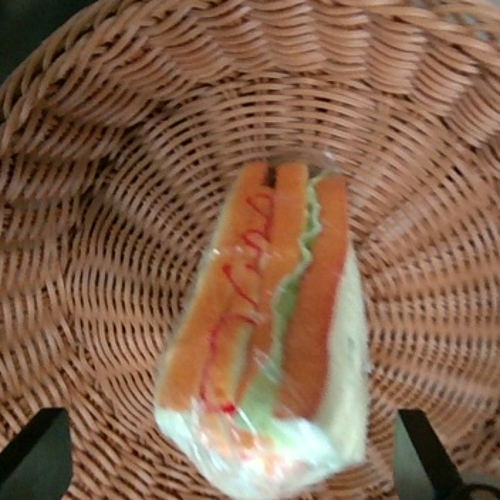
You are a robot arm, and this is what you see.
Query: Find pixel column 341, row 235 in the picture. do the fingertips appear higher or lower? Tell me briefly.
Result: In the picture, the fingertips appear lower than pixel column 341, row 235.
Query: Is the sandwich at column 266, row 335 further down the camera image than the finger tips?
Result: No.
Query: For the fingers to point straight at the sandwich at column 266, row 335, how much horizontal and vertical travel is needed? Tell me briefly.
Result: 0.3 inches right and 1.0 inches up.
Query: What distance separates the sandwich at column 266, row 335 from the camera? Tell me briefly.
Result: Around 6.2 inches.
